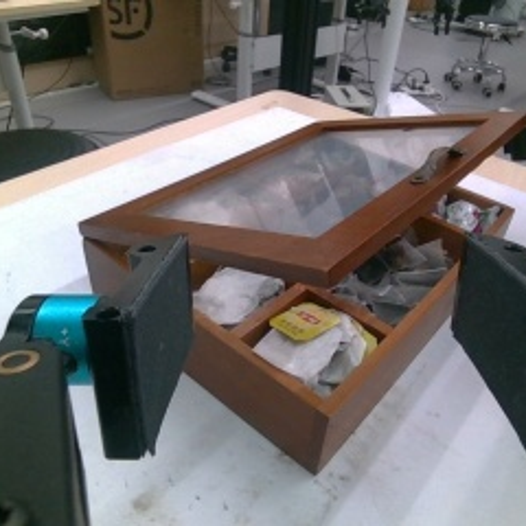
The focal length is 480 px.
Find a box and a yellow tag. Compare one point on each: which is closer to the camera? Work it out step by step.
Box: at (145, 31), depth: about 238.6 cm
Yellow tag: at (307, 321), depth: about 25.4 cm
Comparison: 25.4 < 238.6
Closer: yellow tag
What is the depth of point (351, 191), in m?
0.276
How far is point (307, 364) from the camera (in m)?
0.230
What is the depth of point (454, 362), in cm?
30.8
